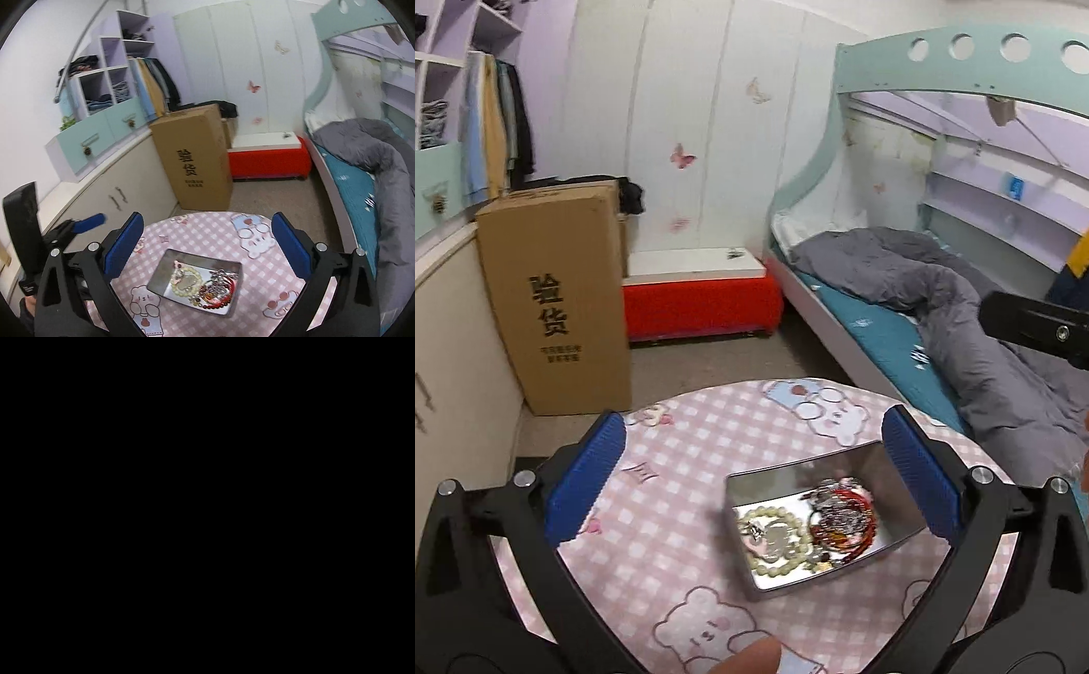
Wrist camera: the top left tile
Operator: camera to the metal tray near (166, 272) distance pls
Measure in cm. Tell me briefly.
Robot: The range from the camera to the metal tray near (166, 272) is 25.4 centimeters.
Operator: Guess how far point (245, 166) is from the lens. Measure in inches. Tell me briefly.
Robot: The distance from the camera to point (245, 166) is 56.8 inches.
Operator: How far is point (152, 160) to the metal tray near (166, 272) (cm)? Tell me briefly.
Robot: The segment joining point (152, 160) and the metal tray near (166, 272) has a length of 97.4 centimeters.
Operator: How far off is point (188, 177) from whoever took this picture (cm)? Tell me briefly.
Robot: The camera is separated from point (188, 177) by 123.5 centimeters.
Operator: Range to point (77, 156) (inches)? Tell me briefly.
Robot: Along the camera's viewing axis, point (77, 156) is 25.9 inches out.
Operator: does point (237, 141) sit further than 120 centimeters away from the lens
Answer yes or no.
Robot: yes
